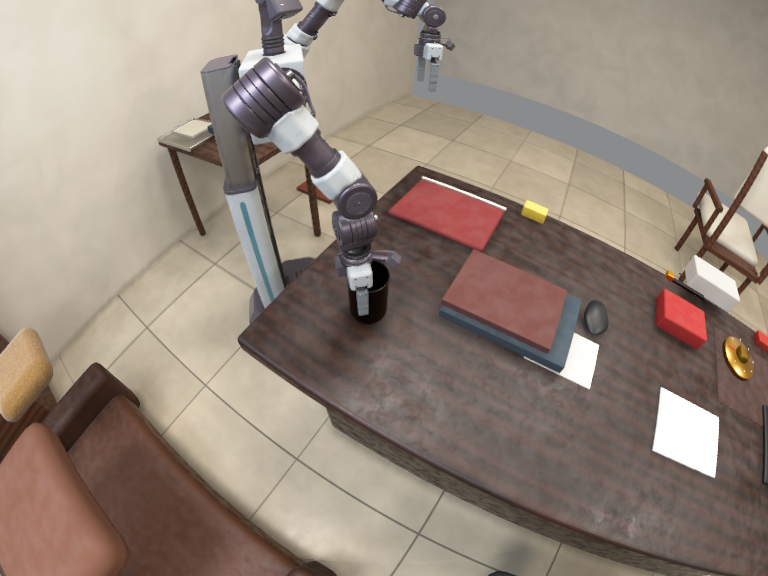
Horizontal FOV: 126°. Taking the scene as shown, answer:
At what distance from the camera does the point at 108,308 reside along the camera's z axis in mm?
1794

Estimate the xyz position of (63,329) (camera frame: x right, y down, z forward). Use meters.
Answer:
(-2.010, 0.260, 1.531)

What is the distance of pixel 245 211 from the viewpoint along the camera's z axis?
3.558 ft

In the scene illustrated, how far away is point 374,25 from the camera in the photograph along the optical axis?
2.846 metres

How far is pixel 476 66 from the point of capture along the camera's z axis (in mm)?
4490

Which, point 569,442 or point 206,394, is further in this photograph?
point 206,394

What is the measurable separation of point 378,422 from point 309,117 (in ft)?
1.975

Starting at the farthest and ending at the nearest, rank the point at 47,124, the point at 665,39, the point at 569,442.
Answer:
the point at 665,39
the point at 47,124
the point at 569,442

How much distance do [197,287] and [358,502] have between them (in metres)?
1.524

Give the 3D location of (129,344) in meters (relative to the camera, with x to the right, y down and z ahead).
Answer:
(-1.480, 0.329, 1.643)

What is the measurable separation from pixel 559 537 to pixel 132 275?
9.096 feet

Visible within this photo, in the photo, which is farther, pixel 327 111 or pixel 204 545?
pixel 327 111

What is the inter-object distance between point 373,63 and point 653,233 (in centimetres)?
323.2

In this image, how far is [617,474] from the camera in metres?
0.609

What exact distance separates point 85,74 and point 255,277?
1.475 metres

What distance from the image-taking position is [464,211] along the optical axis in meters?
1.152

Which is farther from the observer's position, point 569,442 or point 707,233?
point 707,233

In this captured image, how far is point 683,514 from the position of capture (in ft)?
1.670

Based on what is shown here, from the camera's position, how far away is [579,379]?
770 millimetres

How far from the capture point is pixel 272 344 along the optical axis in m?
0.827

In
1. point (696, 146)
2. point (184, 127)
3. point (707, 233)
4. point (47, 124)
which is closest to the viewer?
point (47, 124)

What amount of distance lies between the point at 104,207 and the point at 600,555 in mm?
3087

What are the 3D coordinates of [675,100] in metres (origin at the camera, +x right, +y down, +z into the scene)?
(3.959, -2.546, 3.085)
